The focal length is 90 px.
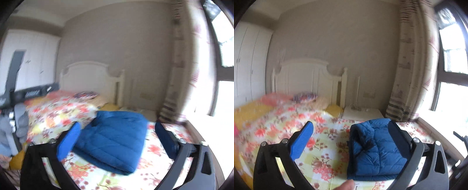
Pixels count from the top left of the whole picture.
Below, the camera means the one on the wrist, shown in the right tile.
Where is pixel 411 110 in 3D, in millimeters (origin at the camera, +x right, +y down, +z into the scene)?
(527, 121, 651)

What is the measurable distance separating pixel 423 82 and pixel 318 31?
1.560m

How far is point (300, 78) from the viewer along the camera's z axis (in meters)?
1.292

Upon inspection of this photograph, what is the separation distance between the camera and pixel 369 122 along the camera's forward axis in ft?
1.338

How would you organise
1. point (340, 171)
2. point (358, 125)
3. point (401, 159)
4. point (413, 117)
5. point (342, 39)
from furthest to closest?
1. point (342, 39)
2. point (413, 117)
3. point (358, 125)
4. point (340, 171)
5. point (401, 159)

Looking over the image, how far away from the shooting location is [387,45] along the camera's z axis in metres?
1.125

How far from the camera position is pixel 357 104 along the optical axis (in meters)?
1.360

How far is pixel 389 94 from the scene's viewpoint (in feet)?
4.315

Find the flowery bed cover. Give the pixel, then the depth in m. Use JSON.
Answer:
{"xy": [327, 146], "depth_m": 0.368}

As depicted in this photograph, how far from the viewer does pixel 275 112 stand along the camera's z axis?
17.93 inches

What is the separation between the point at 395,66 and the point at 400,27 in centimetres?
71.4

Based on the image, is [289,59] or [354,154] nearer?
[354,154]

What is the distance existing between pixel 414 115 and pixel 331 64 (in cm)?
120.8

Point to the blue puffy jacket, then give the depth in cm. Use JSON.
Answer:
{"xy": [374, 151], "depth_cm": 23.2}

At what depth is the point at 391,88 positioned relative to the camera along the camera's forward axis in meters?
1.290

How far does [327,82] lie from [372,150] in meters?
1.190

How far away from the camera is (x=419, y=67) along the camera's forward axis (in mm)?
657

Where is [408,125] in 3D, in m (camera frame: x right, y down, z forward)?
(0.470, 0.233, 0.591)

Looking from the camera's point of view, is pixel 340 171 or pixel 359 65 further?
pixel 359 65
